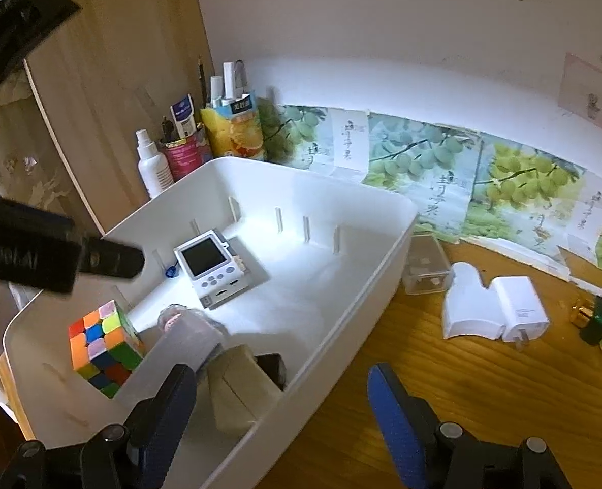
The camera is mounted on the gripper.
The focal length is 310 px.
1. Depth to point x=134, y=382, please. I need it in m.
0.164 metres
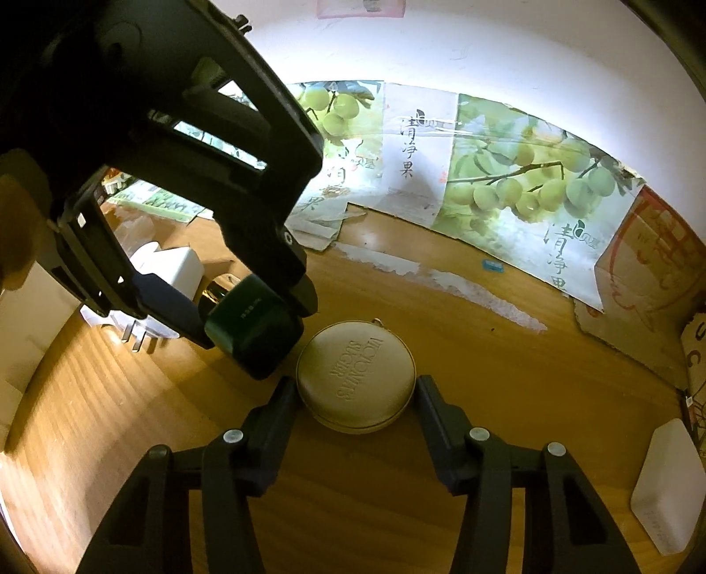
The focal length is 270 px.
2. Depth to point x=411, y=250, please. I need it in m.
0.183 metres
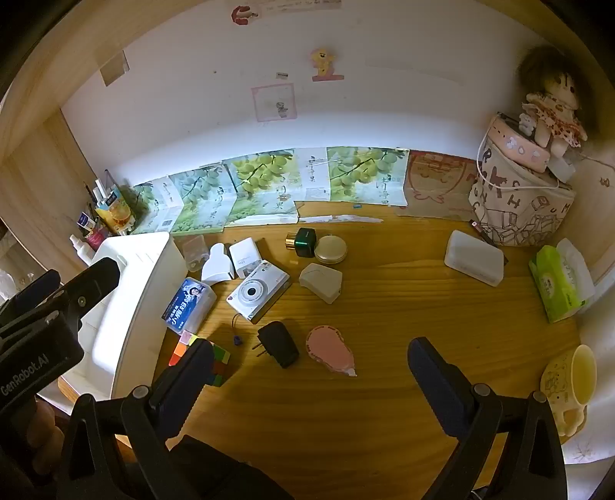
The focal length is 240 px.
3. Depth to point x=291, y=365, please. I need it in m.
0.289 metres
